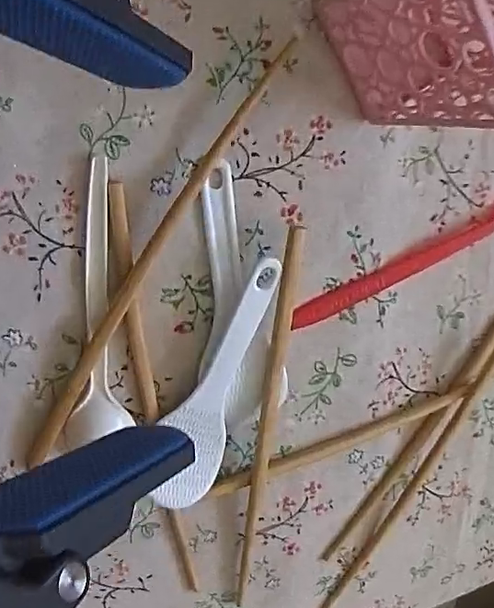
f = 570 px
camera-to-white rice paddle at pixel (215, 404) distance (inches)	10.9
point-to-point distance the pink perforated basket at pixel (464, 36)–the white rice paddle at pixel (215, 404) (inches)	7.9
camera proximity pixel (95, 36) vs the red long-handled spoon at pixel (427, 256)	pixel (95, 36)
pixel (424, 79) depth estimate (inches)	8.5
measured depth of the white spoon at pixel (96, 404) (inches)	10.3
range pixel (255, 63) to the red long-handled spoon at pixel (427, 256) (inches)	5.5
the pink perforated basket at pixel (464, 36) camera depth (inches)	7.0
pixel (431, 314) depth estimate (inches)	12.6
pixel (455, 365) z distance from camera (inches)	13.3
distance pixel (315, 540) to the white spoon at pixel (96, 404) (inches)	6.6
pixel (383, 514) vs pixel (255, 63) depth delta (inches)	4.1
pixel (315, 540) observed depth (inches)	13.2
